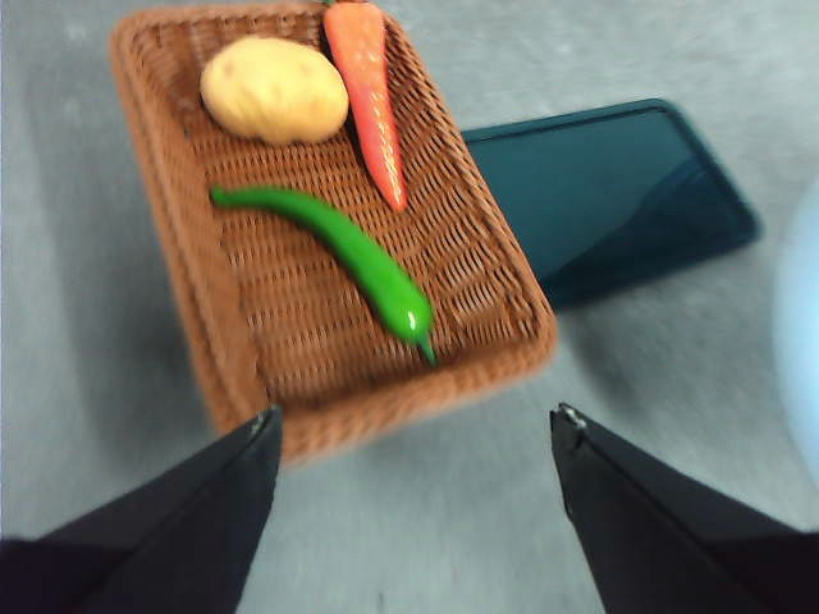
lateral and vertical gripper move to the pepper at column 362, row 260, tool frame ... left: 34 millimeters, down: 24 millimeters
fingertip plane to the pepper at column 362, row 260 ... 222 millimeters
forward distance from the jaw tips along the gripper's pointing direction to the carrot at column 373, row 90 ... 301 millimeters
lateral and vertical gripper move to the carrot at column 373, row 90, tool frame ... left: 31 millimeters, up: 72 millimeters
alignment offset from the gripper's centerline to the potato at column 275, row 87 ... left: 89 millimeters, up: 73 millimeters
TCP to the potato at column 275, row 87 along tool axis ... 271 millimeters
